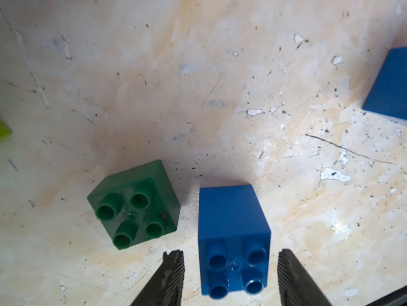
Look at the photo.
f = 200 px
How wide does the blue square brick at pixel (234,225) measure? Roughly 3.1cm.
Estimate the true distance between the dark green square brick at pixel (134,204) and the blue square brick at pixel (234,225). Around 4.7cm.
